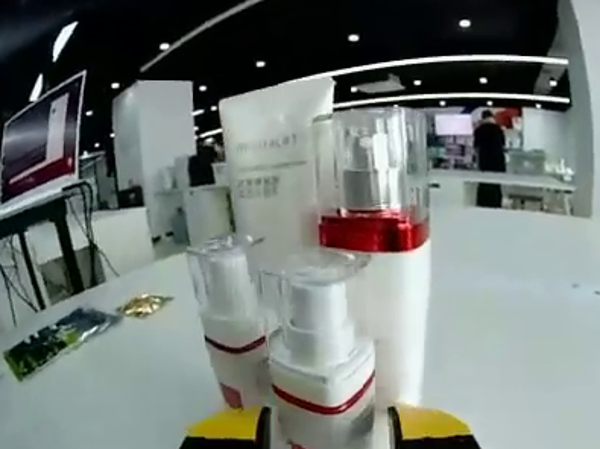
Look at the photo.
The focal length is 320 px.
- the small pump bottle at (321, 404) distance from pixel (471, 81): 19 feet
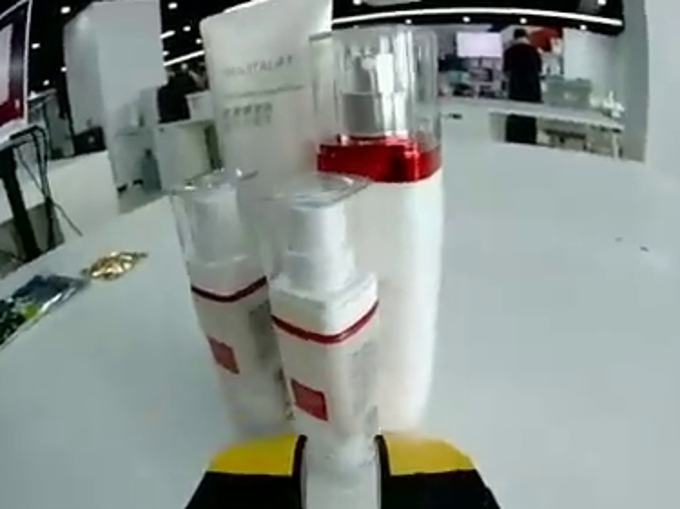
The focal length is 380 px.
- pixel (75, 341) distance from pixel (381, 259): 1 foot
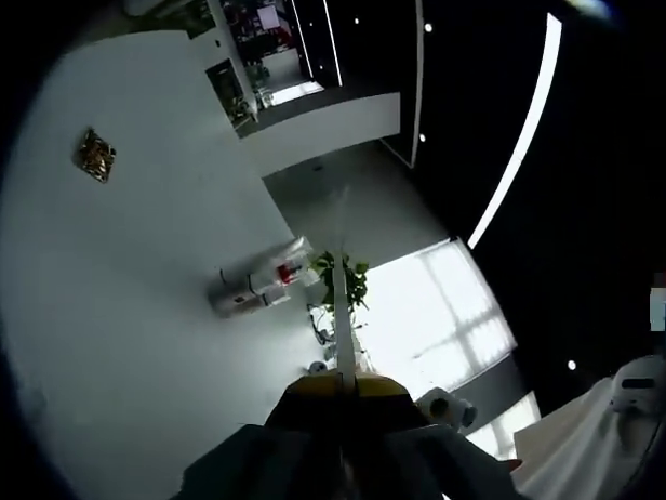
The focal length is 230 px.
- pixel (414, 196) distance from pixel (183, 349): 11 feet
